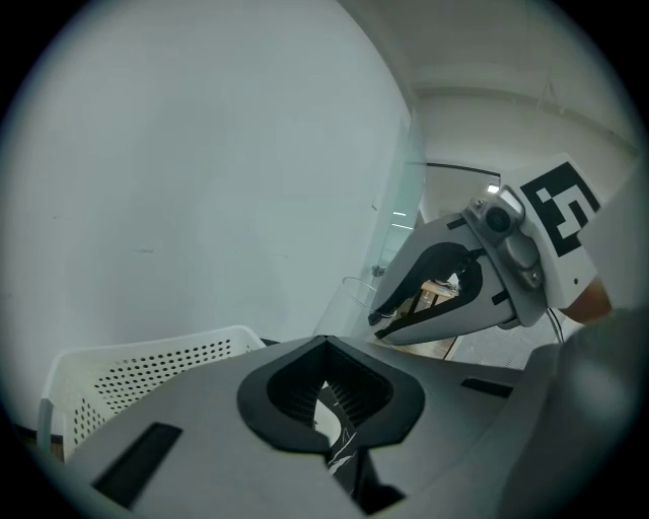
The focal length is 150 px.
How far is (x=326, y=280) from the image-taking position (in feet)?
2.655

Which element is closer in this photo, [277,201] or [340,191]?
[277,201]

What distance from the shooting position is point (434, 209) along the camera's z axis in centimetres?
292.0

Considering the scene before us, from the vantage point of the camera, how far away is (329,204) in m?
0.672

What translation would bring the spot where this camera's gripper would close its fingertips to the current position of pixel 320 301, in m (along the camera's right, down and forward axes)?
(-0.028, 0.180, 0.718)

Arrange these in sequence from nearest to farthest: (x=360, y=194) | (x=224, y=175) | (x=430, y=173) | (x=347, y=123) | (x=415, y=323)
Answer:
(x=415, y=323)
(x=224, y=175)
(x=347, y=123)
(x=360, y=194)
(x=430, y=173)

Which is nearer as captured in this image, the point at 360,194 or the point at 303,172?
the point at 303,172

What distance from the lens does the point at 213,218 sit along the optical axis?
1.204 ft

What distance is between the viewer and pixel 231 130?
0.312m

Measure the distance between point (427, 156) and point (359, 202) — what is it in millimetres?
1485

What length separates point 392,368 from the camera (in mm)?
63

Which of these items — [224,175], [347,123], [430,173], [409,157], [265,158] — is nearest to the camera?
[224,175]

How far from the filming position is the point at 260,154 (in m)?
0.397

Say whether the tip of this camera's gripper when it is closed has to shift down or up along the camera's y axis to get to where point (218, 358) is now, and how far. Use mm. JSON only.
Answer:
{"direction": "down", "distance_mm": 143}

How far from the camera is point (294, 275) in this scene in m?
0.645

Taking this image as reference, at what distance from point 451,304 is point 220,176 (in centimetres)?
52.6

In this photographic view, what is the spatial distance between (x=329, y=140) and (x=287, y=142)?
0.695 feet

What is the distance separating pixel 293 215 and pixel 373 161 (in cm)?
65.5

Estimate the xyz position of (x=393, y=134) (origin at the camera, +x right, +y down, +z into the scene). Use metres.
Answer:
(0.524, -0.950, 0.904)

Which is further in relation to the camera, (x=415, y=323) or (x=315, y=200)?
(x=315, y=200)

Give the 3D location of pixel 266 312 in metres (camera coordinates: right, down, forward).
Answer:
(-0.239, 0.218, 0.584)

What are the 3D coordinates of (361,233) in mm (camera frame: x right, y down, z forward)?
(230, -163, 931)

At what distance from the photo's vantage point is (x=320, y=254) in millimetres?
729

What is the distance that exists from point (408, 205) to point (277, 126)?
1.307 meters

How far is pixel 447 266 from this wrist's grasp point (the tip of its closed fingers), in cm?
11.7

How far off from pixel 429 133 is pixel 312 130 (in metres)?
1.951

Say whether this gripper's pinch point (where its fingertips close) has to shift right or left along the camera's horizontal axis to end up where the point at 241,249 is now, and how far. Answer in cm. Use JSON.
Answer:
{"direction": "left", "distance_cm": 27.3}
